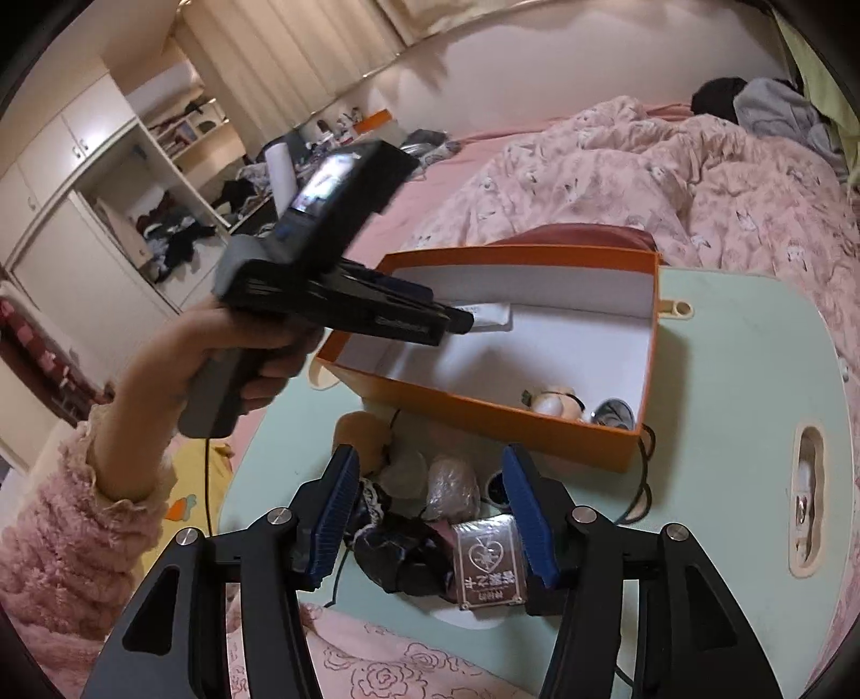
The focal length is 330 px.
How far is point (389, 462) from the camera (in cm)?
25.8
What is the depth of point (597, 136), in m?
0.655
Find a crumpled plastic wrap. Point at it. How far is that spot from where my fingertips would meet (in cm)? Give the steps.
Where the fingertips would meet: at (432, 457), depth ≈ 12.9 cm
Crumpled plastic wrap: at (453, 484), depth ≈ 20.7 cm
Forward = object depth - fingertip depth = 20.7 - 12.9 = 7.8 cm
Right of the fingertips ≈ 1.4 cm
Down from the fingertips ≈ 4.1 cm
Distance = √(forward² + right² + down²) = √(7.8² + 1.4² + 4.1²) = 8.9 cm
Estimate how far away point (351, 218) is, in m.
0.150
